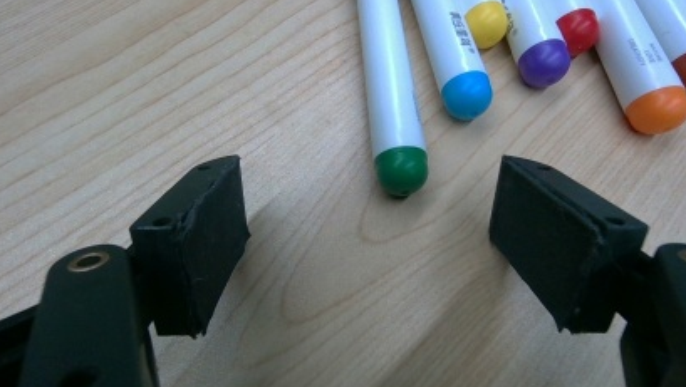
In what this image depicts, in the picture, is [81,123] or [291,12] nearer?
[81,123]

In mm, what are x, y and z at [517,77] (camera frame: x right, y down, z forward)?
(61, -41, 127)

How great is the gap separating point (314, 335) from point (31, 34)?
151 millimetres

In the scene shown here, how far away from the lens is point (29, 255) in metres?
0.100

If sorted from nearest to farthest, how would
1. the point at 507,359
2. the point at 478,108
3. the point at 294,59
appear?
the point at 507,359 → the point at 478,108 → the point at 294,59

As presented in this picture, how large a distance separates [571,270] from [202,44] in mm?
134

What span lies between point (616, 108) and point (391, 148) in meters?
0.085

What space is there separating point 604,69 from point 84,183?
17.7cm

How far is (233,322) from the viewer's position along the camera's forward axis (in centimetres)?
9.3

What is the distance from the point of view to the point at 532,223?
0.076m

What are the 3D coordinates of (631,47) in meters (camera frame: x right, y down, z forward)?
(0.093, -0.047, 0.115)

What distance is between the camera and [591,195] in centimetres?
6.7

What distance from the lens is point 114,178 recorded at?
0.362 feet

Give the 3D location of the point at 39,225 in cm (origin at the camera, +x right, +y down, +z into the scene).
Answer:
(-8.7, 0.9, 10.4)

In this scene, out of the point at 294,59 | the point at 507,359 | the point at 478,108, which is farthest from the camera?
the point at 294,59

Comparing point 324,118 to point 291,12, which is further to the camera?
point 291,12

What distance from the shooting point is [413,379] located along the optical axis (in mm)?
88

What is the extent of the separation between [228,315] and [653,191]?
0.421 ft

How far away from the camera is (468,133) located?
117mm

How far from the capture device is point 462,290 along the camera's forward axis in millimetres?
97

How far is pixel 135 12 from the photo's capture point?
14.1 cm

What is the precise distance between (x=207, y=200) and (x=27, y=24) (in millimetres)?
132

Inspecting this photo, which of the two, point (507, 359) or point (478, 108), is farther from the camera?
point (478, 108)
